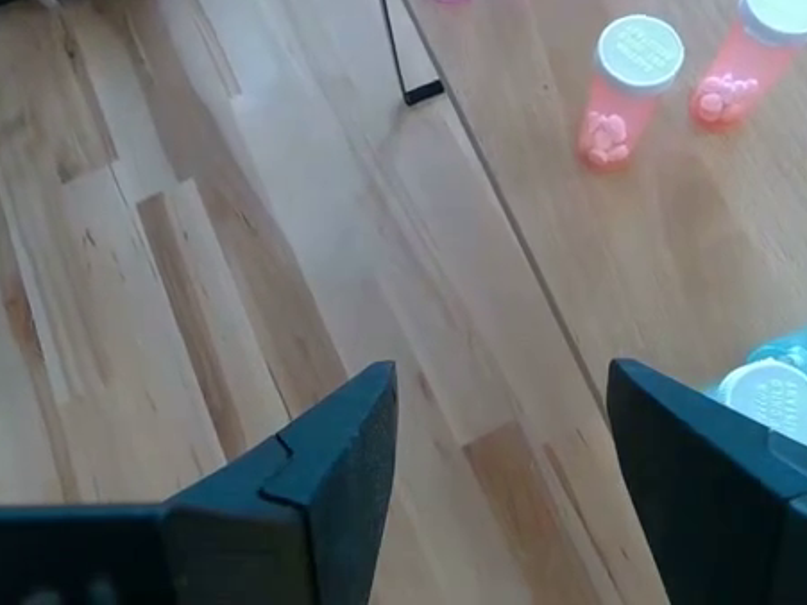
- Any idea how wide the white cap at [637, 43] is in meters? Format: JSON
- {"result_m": 0.027}
